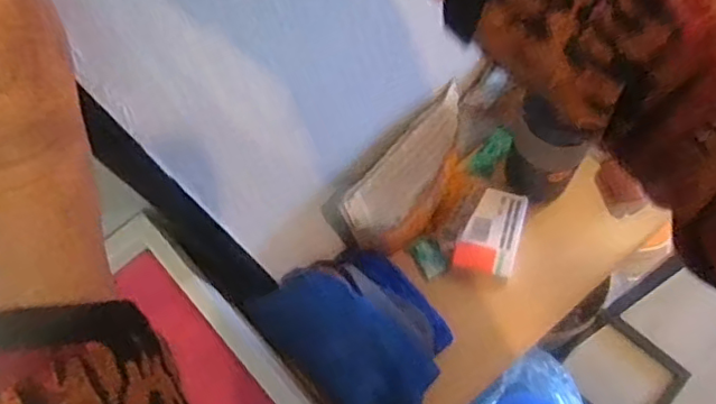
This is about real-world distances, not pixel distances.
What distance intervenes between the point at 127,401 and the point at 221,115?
16.8 cm

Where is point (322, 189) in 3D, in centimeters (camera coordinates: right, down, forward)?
(-2.6, -0.9, 51.1)

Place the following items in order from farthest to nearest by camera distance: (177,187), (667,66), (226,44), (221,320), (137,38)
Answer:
(221,320) → (177,187) → (226,44) → (137,38) → (667,66)

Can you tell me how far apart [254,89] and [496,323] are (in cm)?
35.5

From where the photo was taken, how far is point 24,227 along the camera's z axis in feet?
0.78

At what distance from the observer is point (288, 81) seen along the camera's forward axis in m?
0.38

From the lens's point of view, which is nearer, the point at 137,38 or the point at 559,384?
the point at 137,38

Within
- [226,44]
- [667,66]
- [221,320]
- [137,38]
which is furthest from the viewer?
[221,320]

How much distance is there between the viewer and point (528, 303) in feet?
1.99

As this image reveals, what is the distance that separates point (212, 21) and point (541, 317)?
0.42m

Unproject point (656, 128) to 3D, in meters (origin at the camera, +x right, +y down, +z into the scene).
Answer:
(0.107, -0.026, 0.223)

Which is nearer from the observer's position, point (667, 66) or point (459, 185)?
point (667, 66)

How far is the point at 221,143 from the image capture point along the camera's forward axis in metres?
0.38

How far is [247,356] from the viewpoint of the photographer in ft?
1.51

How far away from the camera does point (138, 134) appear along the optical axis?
12.78 inches

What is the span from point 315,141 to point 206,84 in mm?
129

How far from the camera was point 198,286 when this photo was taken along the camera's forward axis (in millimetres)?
480

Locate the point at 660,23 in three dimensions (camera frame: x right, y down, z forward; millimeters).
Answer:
(95, -56, 198)

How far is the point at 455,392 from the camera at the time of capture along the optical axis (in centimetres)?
57.9

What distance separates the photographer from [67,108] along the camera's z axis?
0.780 ft

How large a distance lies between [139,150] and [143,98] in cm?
3.3

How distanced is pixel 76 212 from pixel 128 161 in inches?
3.75

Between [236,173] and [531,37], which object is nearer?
[531,37]
